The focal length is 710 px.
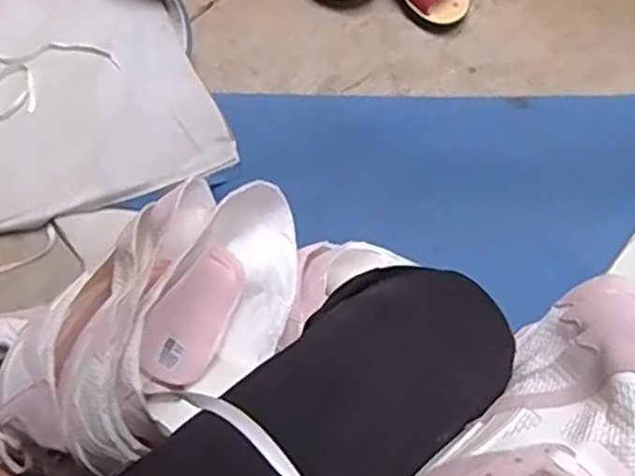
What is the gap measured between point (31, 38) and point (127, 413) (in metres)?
0.658

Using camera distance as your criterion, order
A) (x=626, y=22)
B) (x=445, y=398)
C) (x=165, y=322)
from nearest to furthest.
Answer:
(x=445, y=398)
(x=165, y=322)
(x=626, y=22)

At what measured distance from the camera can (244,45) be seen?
99.3 cm

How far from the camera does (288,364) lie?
414mm

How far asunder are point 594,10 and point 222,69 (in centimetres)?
50.1

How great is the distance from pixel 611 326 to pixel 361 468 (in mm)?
150

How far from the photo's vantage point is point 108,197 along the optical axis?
90.7 centimetres

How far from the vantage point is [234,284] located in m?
0.639

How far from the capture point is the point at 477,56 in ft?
3.125

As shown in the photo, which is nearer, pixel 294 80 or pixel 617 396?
pixel 617 396

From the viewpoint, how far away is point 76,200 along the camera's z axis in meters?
0.906

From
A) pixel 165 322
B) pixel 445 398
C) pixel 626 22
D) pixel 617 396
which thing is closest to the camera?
pixel 617 396

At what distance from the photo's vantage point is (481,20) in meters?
0.985

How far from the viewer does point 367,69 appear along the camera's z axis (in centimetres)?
96.0

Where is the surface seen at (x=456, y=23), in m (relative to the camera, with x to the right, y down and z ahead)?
(0.193, -0.296, 0.971)

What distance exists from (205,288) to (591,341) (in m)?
0.345

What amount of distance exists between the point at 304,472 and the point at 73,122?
68.6cm

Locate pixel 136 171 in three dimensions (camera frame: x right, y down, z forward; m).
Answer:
(-0.226, -0.084, 0.908)

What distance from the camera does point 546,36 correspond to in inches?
37.21

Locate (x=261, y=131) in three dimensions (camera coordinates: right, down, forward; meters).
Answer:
(-0.069, -0.133, 0.898)

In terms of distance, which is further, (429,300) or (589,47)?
(589,47)

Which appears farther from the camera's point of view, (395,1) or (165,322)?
(395,1)

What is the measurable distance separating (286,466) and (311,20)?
2.471 ft
